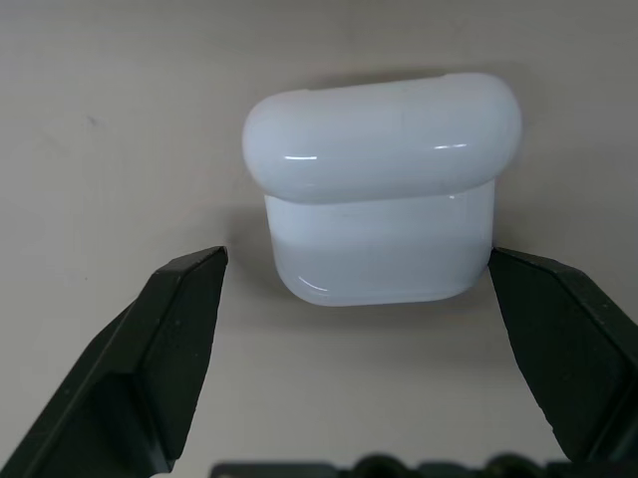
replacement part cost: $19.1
Question: Straight-line distance, the spot at pixel 467,102 to the spot at pixel 214,175? (in centimetres) Roughly is fine.
Answer: Around 6 centimetres, point to point.

Question: Okay, the spot at pixel 467,102 versus the spot at pixel 214,175: which one's closer to the camera?
Answer: Closer: the spot at pixel 467,102

Question: Check if the spot at pixel 181,214 is closer to camera than the spot at pixel 405,112. True or false?
Answer: false

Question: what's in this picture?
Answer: a glossy white rounded object, which looks like an earbud case, sits on a plain pale surface between two dark gripper fingers.

Question: Give me the direct distance from the white case located at 383,215 to the spot at pixel 502,32. (in centimetres) Roughly is fine.
Answer: Straight line: 4 centimetres.

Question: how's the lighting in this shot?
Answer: dim and soft

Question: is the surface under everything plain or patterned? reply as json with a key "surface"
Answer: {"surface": "plain"}

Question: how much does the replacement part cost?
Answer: $19.1

